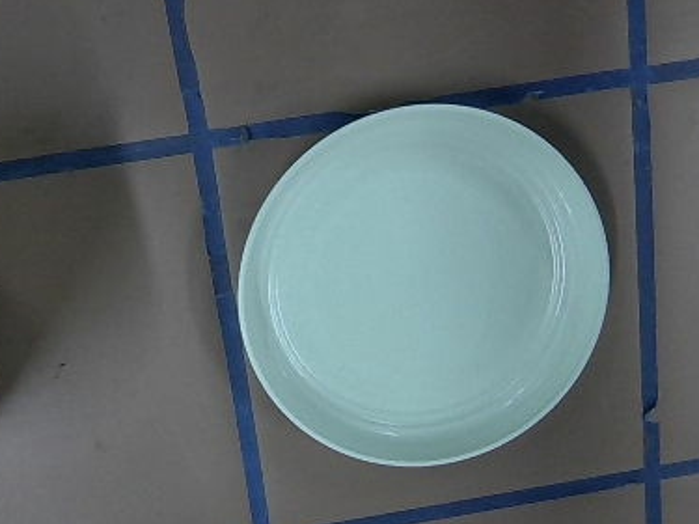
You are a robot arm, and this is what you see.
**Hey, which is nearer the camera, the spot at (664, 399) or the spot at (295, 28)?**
the spot at (295, 28)

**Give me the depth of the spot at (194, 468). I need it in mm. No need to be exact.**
497 millimeters

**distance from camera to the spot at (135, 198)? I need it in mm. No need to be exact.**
452 millimeters

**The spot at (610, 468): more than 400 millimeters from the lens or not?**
yes

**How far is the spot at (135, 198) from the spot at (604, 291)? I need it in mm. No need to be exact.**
260 millimeters

